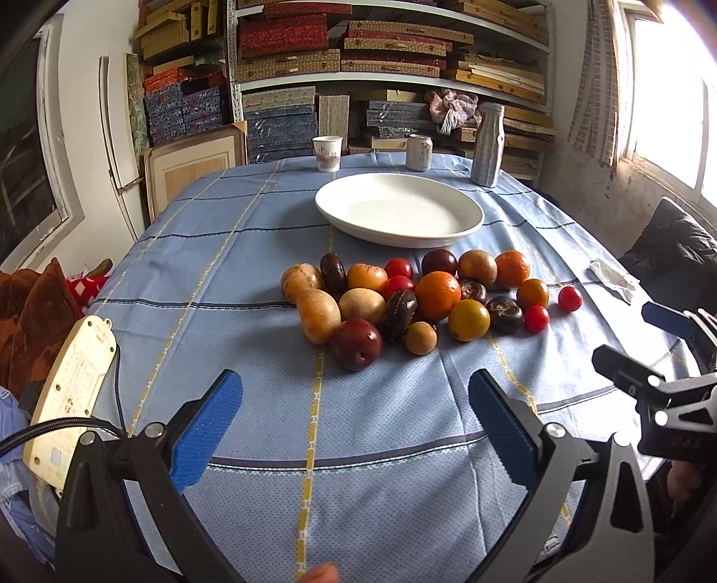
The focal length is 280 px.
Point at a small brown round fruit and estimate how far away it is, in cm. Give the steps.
Position in the image: (420, 339)
Opposite edges: (420, 321), (420, 356)
Size in the image = 356 - 321 = 35 px
Physical size: about 2.8 cm
Distance = focal length * physical size / size in the image = 280 * 2.8 / 35 = 22.4 cm
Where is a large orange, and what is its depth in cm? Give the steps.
Position in the image: (437, 295)
Opposite edges: (420, 316), (452, 275)
Size in the image = sqrt((452 - 420)^2 + (316 - 275)^2) = 52 px
Physical size: about 4.7 cm
Distance = focal length * physical size / size in the image = 280 * 4.7 / 52 = 25.3 cm
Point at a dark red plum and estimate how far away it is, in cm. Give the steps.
Position in the image: (357, 344)
Opposite edges: (337, 363), (374, 326)
Size in the image = sqrt((374 - 337)^2 + (363 - 326)^2) = 52 px
Physical size: about 3.9 cm
Distance = focal length * physical size / size in the image = 280 * 3.9 / 52 = 21.0 cm
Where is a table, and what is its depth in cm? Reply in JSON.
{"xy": [224, 251], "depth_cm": 35.0}
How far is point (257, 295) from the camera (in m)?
0.284
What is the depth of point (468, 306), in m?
0.221
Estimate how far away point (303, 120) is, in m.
1.238
